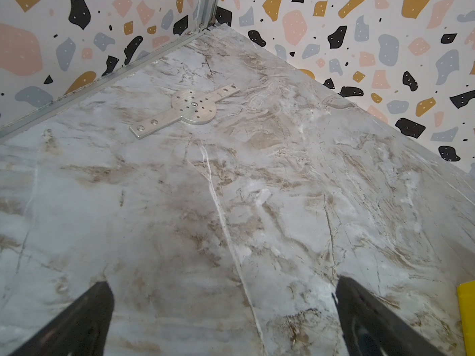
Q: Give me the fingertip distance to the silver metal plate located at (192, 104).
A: 27.6 centimeters.
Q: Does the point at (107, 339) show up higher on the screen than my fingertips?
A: No.
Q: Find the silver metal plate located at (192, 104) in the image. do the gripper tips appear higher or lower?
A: Lower.
